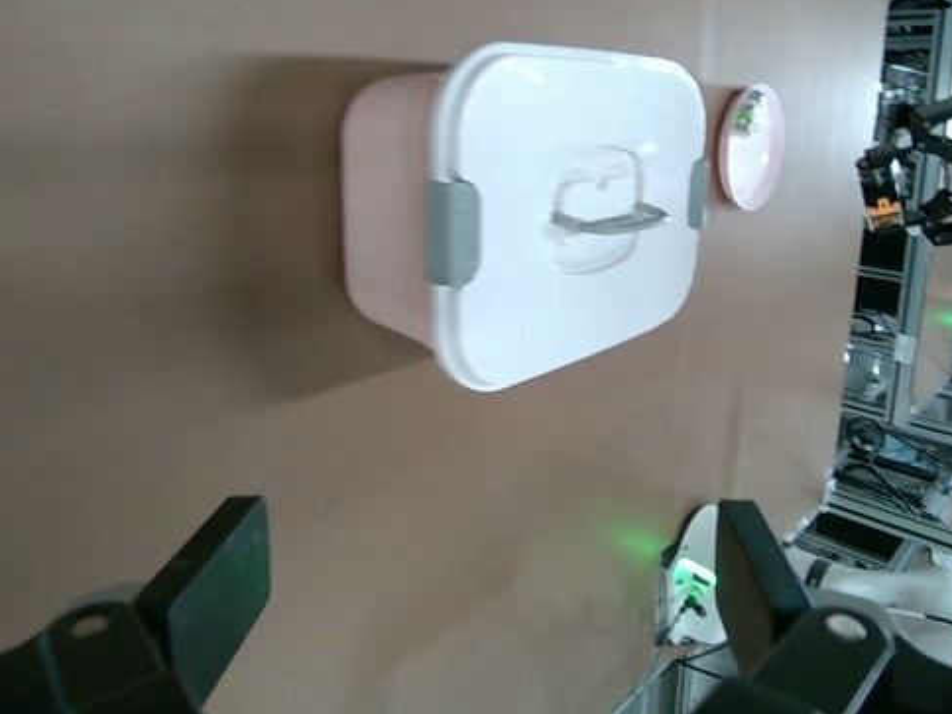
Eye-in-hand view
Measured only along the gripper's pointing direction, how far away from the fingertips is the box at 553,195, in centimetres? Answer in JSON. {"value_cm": 39.0}
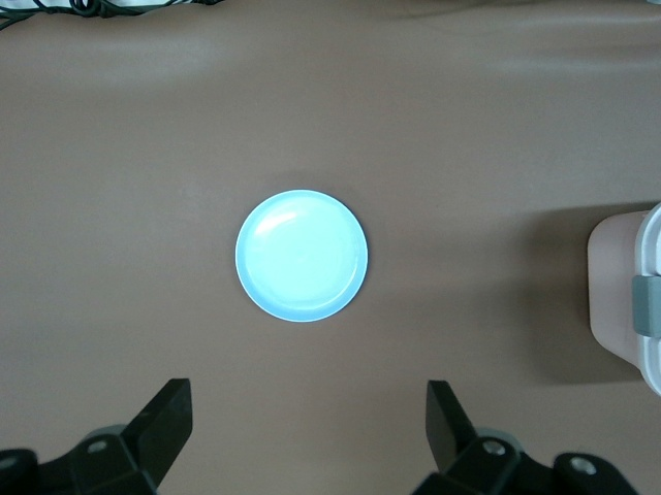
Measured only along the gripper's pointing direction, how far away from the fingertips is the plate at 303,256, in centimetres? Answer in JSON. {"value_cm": 41.0}
